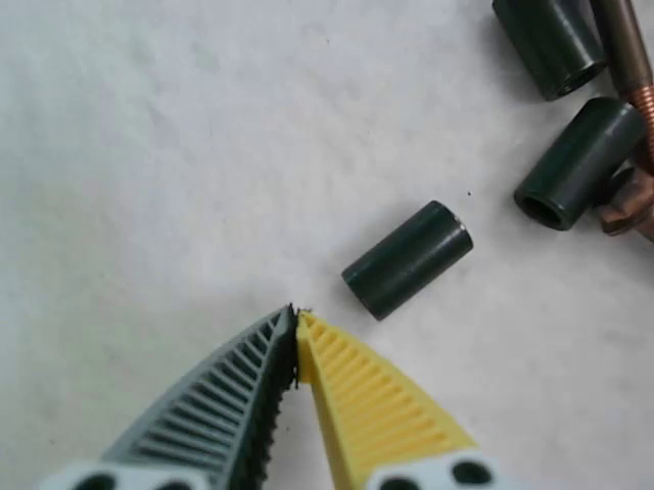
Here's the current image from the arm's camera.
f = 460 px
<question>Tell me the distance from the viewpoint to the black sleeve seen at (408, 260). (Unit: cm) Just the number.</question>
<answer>13.8</answer>
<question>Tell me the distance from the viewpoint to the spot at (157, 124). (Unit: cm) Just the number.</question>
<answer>16.6</answer>
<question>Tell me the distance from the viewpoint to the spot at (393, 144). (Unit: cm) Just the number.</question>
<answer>15.5</answer>
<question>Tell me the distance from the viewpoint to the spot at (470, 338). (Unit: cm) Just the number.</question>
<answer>14.8</answer>
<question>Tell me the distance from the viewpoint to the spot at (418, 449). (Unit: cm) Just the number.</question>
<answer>8.2</answer>
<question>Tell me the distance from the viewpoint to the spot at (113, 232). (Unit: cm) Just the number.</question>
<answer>16.4</answer>
